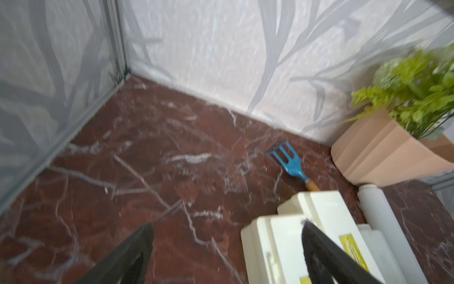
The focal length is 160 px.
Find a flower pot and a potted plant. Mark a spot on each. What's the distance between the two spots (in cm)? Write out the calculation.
Flower pot: pixel (377, 155), depth: about 38.1 cm
Potted plant: pixel (395, 147), depth: about 35.0 cm
Difference in the image plane: about 2.1 cm
Depth difference = 38.1 - 35.0 = 3.1 cm
Distance = sqrt(difference in the image plane^2 + depth difference^2) = sqrt(2.1^2 + 3.1^2) = 3.7 cm
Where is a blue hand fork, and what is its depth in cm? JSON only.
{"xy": [292, 167], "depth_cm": 40.0}
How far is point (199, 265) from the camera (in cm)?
24.6
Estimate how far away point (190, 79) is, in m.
0.470
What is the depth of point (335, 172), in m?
0.474
